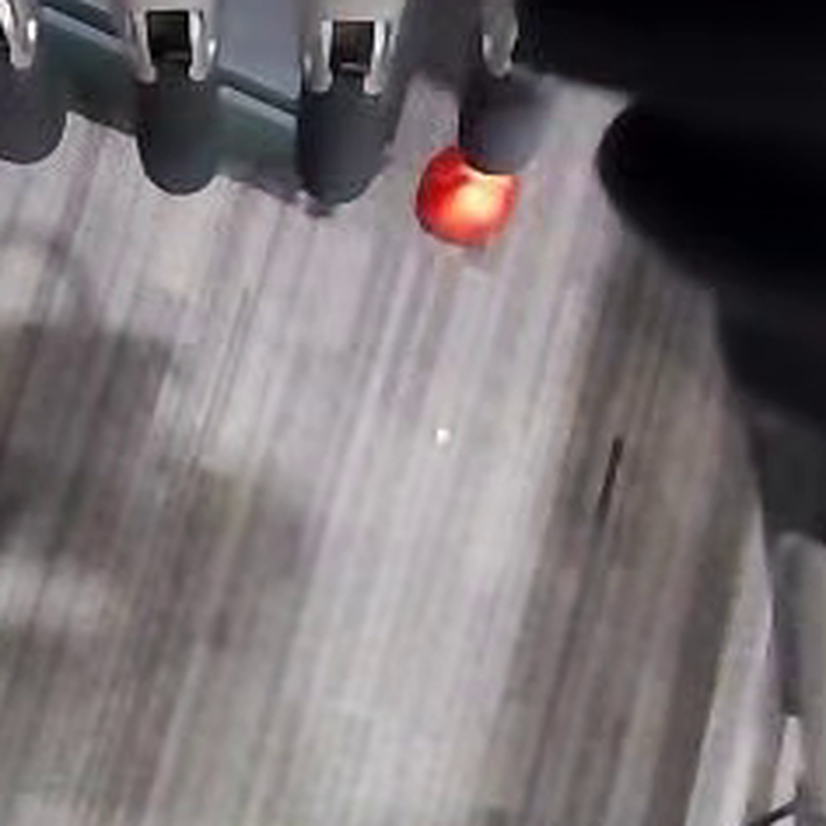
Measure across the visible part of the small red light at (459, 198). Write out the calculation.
Real span ≈ 6.1 cm
Edges: (420, 179), (504, 221)
Span in pixels = √((504 − 420)² + (221 − 179)²) = 94 px
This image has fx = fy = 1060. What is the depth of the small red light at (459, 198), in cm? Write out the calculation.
Distance from the camera = focal length × real span / span in pixels = 1060 × 6.1 / 94 = 68.8 cm
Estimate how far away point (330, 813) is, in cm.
69.3
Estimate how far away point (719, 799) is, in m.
0.804
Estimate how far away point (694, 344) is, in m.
0.793
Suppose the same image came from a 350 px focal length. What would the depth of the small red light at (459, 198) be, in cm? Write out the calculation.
Distance from the camera = focal length × real span / span in pixels = 350 × 6.1 / 94 = 22.7 cm
